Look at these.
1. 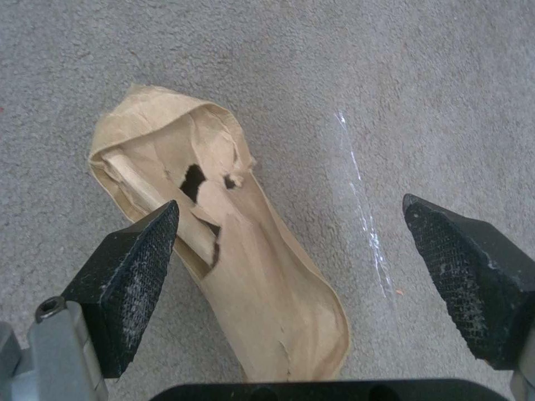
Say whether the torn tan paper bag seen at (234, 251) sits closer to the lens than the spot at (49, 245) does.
Yes.
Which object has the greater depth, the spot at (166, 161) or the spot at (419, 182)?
The spot at (419, 182).
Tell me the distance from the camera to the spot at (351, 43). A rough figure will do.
26 centimetres.
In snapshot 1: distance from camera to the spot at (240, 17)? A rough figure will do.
22 centimetres.
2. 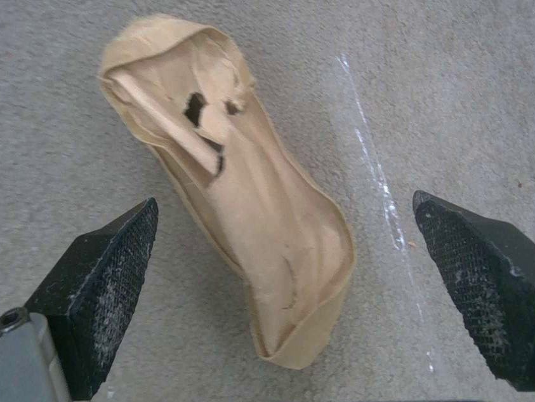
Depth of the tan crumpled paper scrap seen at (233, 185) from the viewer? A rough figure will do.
15 centimetres.
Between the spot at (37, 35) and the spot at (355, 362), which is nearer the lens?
The spot at (37, 35).
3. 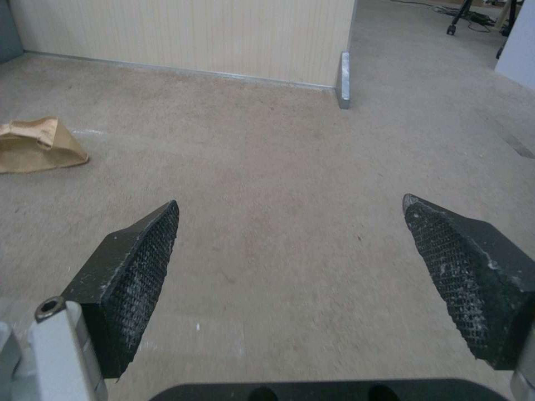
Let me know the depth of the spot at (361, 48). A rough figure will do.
149 centimetres.
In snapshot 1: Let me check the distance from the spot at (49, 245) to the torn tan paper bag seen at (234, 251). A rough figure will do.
13 centimetres.
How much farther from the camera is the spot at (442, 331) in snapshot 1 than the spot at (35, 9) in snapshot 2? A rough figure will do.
8 centimetres.
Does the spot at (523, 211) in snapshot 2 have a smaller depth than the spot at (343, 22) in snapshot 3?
Yes.
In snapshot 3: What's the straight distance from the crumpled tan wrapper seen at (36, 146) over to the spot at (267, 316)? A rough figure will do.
58 centimetres.
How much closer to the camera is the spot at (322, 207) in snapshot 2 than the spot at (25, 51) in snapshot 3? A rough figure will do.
88 centimetres.
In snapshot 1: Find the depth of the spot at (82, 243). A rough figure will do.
18 centimetres.
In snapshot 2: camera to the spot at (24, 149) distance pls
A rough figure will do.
19 centimetres.
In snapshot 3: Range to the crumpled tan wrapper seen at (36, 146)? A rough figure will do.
59 centimetres.
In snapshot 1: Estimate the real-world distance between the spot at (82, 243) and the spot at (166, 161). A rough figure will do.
8 centimetres.
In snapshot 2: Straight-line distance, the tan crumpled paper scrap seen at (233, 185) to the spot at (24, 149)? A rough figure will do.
14 centimetres.
